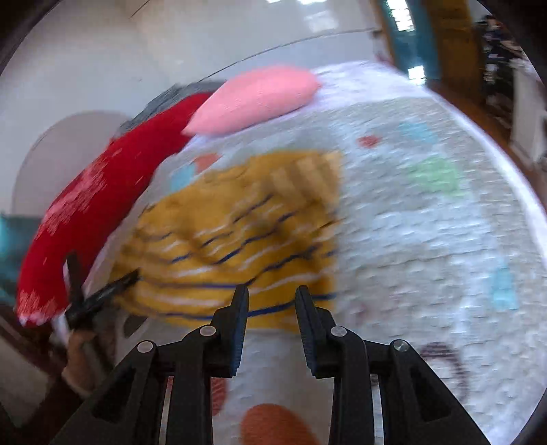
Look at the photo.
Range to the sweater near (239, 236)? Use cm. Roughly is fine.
~28 cm
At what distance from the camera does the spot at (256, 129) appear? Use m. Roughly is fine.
~0.50 m
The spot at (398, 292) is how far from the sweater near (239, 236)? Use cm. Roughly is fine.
~20 cm
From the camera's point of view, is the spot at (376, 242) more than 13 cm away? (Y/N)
Y
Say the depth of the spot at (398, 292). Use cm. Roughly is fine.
~16 cm
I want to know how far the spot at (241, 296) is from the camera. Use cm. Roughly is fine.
~11 cm
